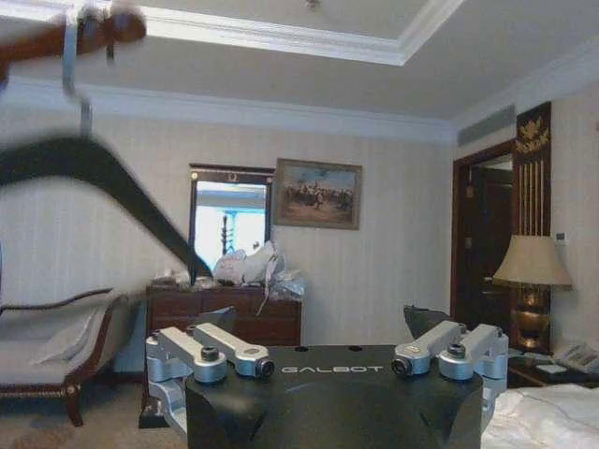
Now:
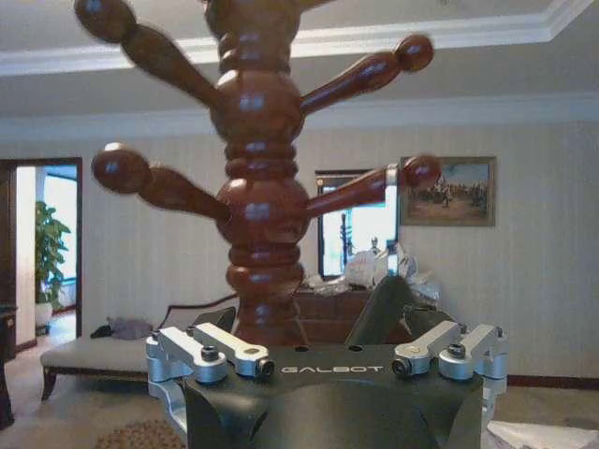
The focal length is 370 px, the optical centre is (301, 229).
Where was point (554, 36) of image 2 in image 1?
[405, 61]
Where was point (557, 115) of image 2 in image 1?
[411, 135]
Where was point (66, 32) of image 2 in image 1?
out of view
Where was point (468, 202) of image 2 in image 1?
[336, 206]
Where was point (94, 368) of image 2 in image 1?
out of view
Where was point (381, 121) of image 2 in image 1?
[260, 121]
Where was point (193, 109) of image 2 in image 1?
[50, 81]
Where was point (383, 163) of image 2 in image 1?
[260, 162]
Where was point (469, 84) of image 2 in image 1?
[340, 96]
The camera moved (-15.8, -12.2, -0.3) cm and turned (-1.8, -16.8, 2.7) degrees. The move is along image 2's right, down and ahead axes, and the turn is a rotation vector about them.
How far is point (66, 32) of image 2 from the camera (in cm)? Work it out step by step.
Match in image 1: out of view, so can't triangulate
Depth ≈ 229.6 cm
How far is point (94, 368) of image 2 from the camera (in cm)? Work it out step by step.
Match in image 1: out of view, so can't triangulate
Depth ≈ 281.8 cm
